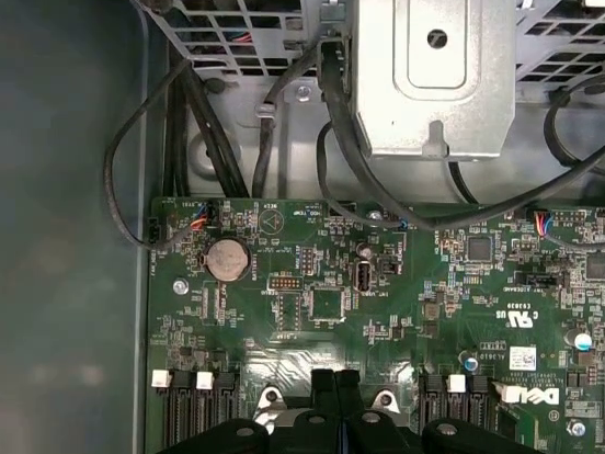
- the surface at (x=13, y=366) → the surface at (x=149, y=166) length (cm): 12
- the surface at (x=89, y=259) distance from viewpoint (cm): 17
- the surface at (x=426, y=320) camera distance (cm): 21
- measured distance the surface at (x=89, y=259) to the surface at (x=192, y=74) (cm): 10
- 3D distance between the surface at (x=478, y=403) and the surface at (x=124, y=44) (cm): 23
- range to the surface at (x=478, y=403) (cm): 20
